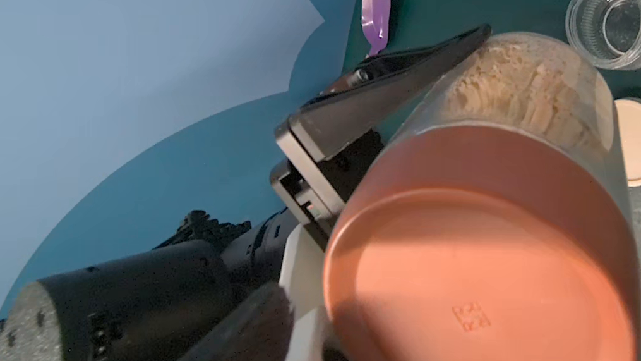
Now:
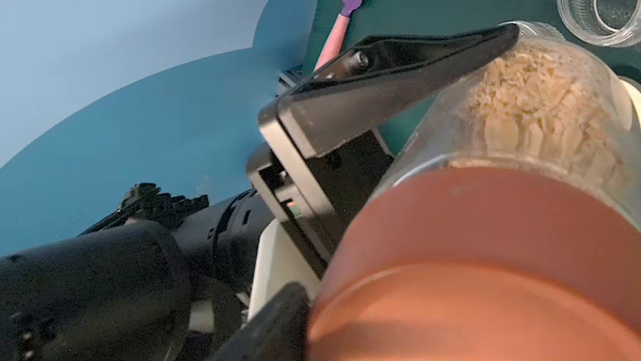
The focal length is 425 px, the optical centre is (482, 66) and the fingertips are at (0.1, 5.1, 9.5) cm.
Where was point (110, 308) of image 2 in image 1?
[166, 312]
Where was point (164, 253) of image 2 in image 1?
[211, 266]
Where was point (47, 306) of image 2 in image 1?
[116, 308]
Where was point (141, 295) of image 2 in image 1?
[192, 302]
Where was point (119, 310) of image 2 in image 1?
[174, 315]
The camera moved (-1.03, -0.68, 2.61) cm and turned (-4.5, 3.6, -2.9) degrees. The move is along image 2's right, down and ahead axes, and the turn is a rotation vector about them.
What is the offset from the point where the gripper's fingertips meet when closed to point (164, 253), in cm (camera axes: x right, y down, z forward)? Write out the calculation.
Same point in image 1: (211, 266)
Lens distortion: small, but non-square pixels can throw off triangulation
Depth by eye: about 18.4 cm
Right of the camera: about -13.8 cm
Down from the camera: about 7.6 cm
Offset = (right, down, depth) - fingertips = (-13.8, 7.6, 18.4) - (0.1, 5.1, 9.5) = (-13.9, 2.5, 8.9) cm
Between the fingers? no
